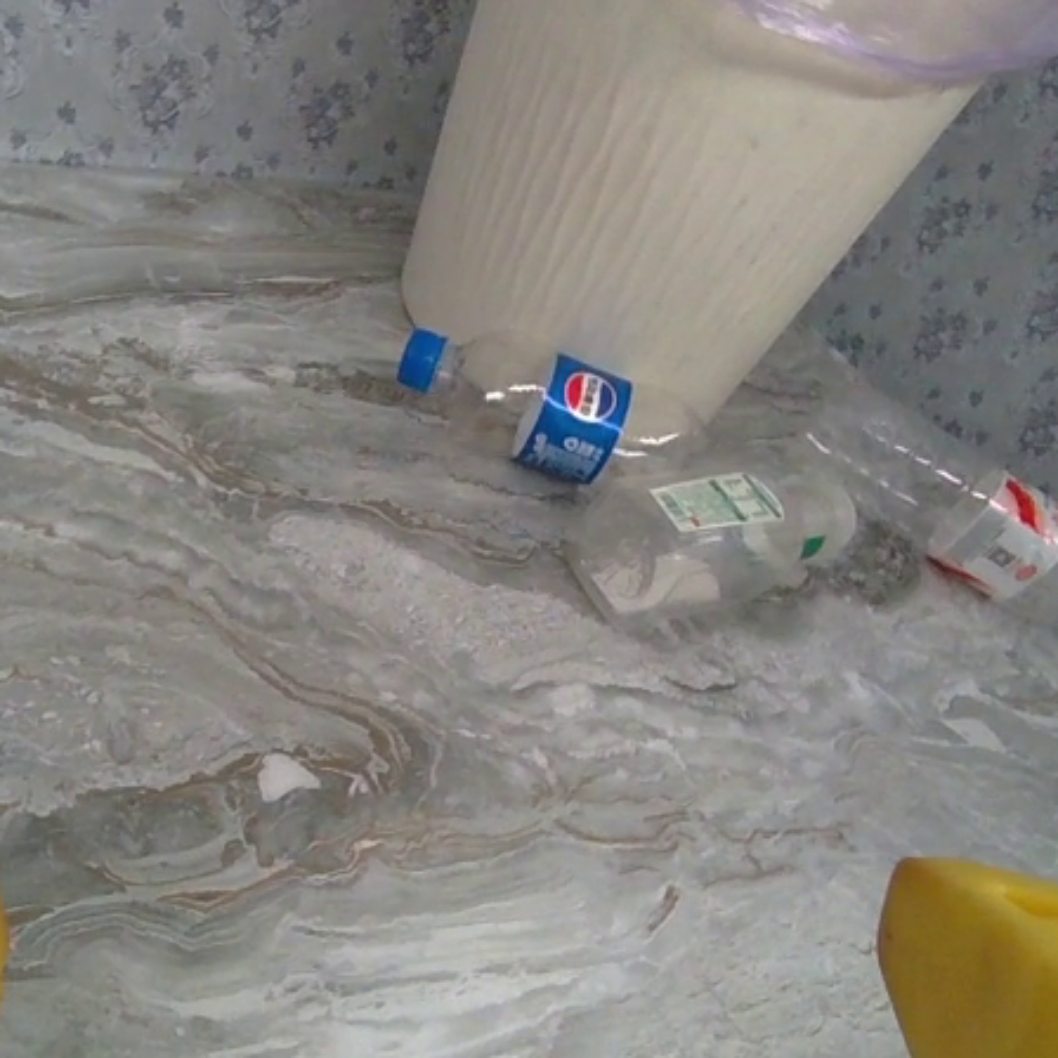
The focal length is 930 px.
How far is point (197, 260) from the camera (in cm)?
52.5
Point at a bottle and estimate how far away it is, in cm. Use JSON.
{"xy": [993, 532], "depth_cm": 52.5}
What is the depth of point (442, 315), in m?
0.527
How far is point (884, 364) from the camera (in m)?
0.798
